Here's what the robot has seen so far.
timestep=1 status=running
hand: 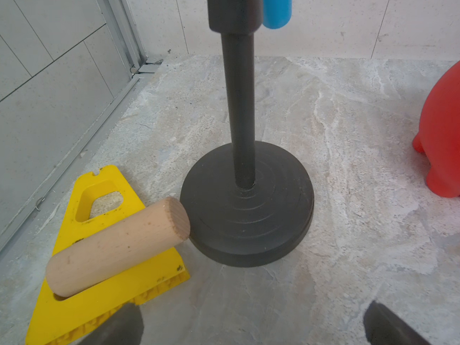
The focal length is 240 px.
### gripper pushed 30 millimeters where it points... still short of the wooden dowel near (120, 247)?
Yep.

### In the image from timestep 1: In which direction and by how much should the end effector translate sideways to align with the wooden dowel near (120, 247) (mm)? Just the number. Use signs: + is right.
-81

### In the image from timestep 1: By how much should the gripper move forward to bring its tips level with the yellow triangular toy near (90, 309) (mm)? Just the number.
32

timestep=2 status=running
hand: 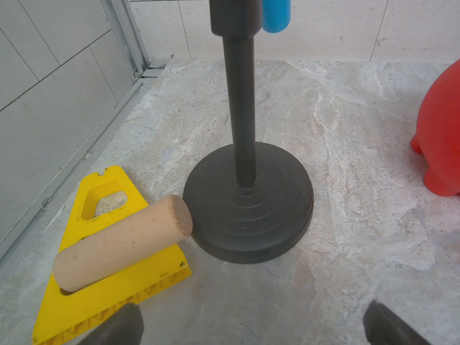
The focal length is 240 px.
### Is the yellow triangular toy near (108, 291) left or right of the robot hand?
left

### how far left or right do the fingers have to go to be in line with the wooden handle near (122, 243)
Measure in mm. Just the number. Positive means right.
-82

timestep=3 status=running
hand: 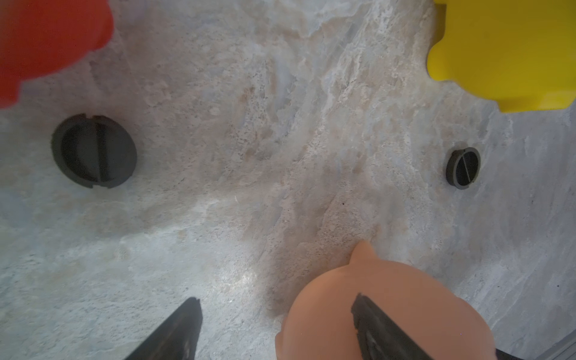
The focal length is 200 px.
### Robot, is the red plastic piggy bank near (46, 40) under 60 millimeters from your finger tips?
Nope.

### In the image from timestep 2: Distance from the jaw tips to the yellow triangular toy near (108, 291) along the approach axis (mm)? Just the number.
42

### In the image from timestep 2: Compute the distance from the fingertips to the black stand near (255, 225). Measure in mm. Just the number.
80

